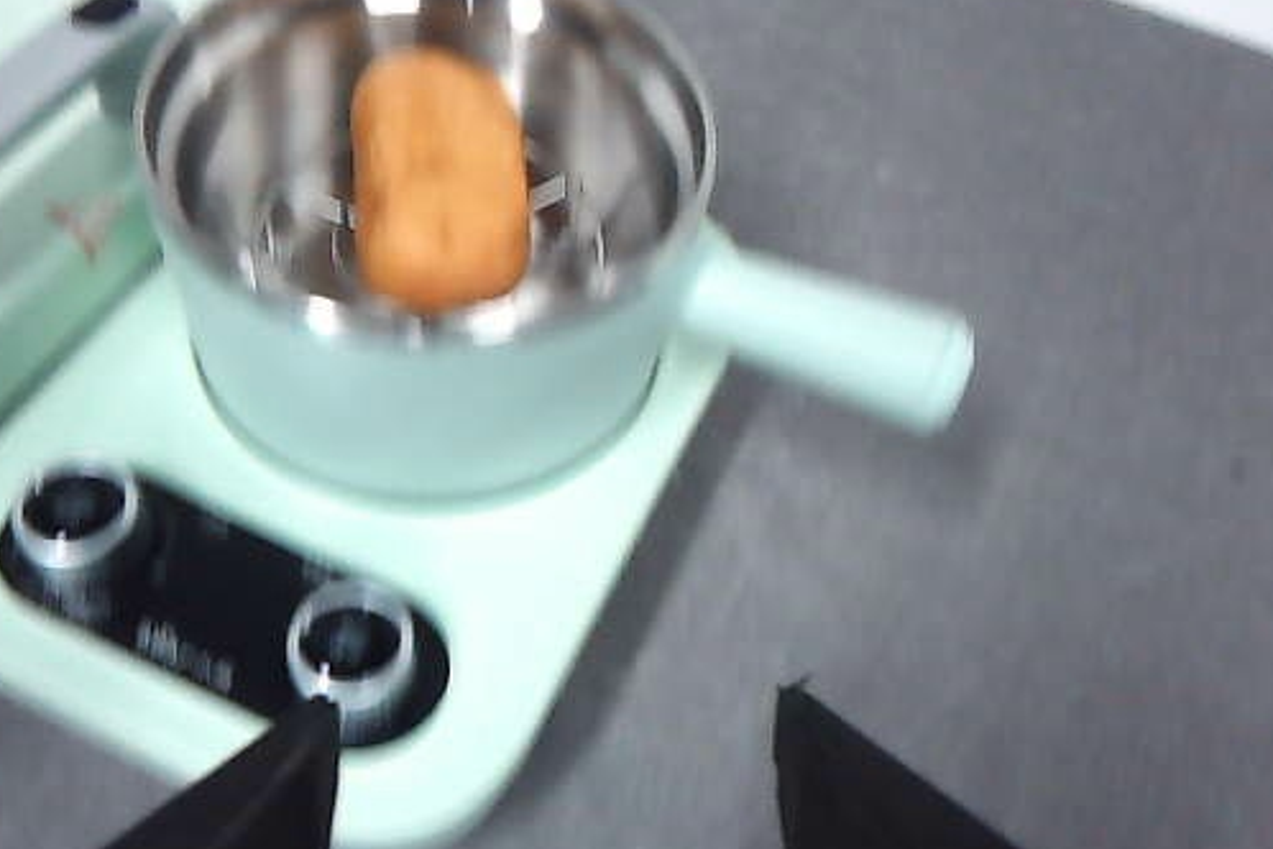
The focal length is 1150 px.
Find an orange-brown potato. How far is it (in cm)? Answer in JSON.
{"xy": [440, 182], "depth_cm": 32.1}
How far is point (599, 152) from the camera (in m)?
0.361
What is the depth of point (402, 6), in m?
0.358
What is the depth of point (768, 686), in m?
0.387
